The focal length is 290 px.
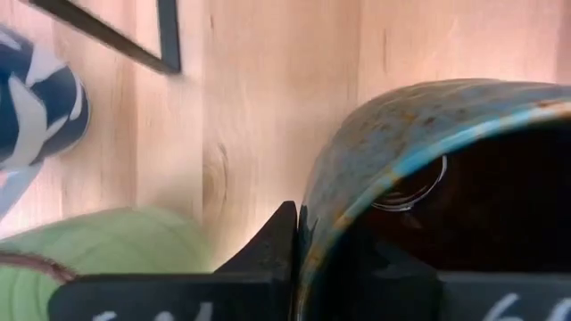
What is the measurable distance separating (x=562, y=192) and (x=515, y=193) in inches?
0.67

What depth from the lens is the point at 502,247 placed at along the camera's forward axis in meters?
0.124

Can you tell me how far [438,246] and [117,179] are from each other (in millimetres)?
186

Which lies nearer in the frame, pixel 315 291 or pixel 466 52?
pixel 315 291

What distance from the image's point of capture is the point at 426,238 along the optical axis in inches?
5.71

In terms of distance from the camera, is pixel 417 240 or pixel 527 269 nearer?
pixel 527 269

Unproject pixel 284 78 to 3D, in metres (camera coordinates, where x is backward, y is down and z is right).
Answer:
(-0.169, -0.049, 0.001)

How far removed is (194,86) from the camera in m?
0.172

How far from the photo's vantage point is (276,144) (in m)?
0.174

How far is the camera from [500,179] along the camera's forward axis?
5.08 inches

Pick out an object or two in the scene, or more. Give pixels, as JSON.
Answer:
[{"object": "green mug", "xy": [108, 259]}]

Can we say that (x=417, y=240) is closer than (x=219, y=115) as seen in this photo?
Yes

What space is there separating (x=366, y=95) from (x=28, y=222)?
22.7 centimetres

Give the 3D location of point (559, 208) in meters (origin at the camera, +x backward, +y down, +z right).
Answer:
(-0.108, 0.017, 0.104)

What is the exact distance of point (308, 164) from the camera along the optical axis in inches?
6.86

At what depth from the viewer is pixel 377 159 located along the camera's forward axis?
71mm

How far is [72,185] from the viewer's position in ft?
0.596
